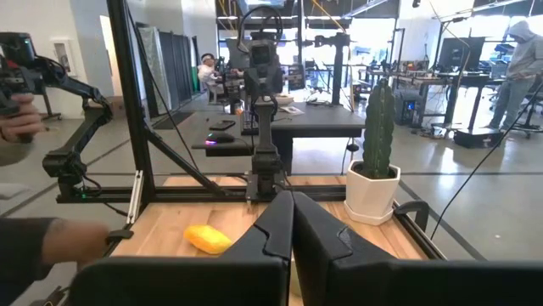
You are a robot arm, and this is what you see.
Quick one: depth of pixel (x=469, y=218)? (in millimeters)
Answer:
2186 mm.
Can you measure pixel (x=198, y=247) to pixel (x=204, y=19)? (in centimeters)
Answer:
526.7 cm.
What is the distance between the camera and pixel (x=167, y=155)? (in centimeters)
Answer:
78.8 cm.
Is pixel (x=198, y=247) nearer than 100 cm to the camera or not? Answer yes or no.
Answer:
Yes.
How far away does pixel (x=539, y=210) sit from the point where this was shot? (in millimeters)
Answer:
2266 mm.
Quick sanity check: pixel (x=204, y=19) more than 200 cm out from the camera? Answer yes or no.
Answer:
Yes.
